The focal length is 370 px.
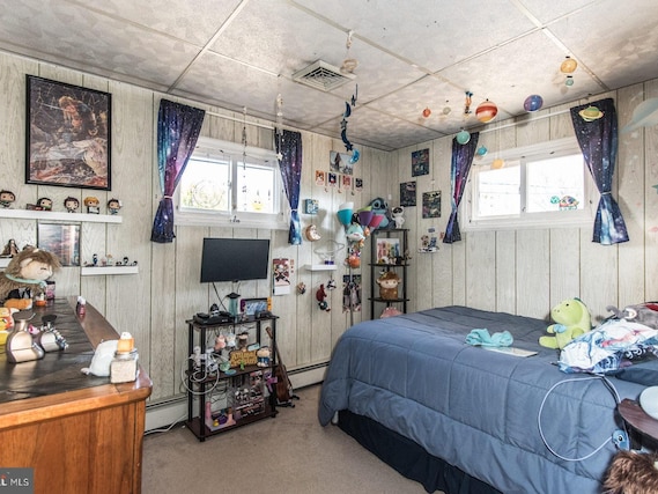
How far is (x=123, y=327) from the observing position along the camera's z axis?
2.66 meters

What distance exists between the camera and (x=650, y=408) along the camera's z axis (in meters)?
1.26

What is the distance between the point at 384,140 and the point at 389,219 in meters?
0.87

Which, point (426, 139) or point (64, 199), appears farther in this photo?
point (426, 139)

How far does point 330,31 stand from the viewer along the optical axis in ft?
6.60

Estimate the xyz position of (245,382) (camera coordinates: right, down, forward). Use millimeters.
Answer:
(-703, 1142, 3141)

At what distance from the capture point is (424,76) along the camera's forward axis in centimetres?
255

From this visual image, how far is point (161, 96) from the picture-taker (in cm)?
280

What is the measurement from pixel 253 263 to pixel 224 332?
2.09 feet

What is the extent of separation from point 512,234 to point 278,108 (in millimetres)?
2308

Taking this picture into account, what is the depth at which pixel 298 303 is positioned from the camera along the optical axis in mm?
3617

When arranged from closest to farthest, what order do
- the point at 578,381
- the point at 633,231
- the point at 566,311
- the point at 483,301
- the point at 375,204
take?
the point at 578,381 < the point at 566,311 < the point at 633,231 < the point at 483,301 < the point at 375,204

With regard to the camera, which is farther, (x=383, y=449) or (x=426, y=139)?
(x=426, y=139)

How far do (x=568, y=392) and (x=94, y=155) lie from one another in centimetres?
306

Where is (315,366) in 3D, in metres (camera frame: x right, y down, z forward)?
(-0.14, 1.19, 3.73)

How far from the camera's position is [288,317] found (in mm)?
3536

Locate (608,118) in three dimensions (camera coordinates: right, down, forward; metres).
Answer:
(2.02, -0.93, 2.73)

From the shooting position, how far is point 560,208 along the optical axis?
10.1 feet

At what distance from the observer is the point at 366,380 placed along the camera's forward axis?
2527 millimetres

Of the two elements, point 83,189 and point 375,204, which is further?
point 375,204

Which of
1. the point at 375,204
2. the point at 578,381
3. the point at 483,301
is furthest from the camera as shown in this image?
the point at 375,204

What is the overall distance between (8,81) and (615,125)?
13.3 feet

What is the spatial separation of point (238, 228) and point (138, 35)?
5.14 feet
